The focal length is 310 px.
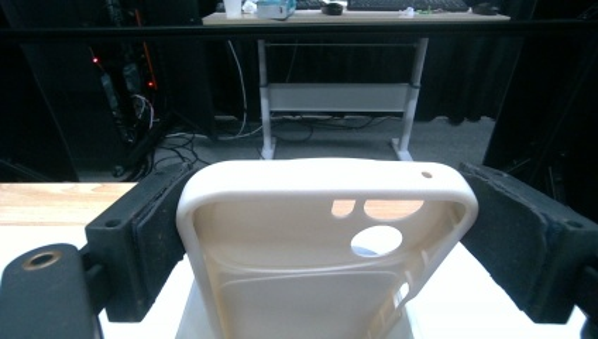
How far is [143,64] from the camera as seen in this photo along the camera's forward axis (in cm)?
172.7

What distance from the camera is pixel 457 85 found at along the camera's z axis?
74.39 inches

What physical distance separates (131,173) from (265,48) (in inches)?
36.73

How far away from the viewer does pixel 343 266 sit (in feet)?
0.318

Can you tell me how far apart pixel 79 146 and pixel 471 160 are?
191.7cm

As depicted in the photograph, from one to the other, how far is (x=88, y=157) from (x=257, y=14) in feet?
3.186

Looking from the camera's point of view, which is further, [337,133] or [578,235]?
[337,133]

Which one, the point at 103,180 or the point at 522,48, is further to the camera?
the point at 103,180

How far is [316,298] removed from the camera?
0.358 feet

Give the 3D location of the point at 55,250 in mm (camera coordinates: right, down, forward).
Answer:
(-50, 17, 63)

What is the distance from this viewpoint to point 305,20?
0.979m

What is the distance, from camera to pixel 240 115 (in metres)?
1.785

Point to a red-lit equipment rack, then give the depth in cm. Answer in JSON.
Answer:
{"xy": [120, 78], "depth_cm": 158.3}

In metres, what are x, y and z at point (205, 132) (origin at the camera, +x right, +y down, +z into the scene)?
(-0.485, -0.205, 1.642)

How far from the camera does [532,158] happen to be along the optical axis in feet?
3.546

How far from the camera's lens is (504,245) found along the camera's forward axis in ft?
0.253

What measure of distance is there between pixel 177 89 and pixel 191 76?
0.195m

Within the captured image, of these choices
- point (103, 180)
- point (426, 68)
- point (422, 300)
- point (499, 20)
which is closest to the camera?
point (422, 300)

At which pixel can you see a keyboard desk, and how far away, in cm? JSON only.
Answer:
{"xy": [353, 14], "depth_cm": 105.3}
